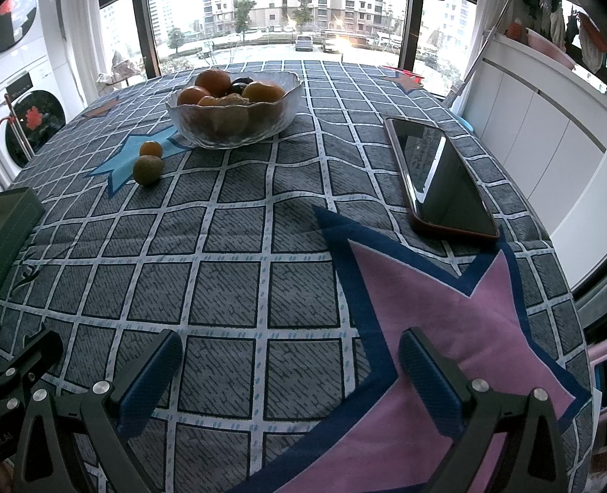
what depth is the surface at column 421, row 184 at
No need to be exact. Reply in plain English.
Estimated at 0.17 metres.
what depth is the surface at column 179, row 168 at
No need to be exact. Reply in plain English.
Estimated at 0.19 metres.
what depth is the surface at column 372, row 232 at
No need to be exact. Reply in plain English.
Estimated at 0.14 metres.
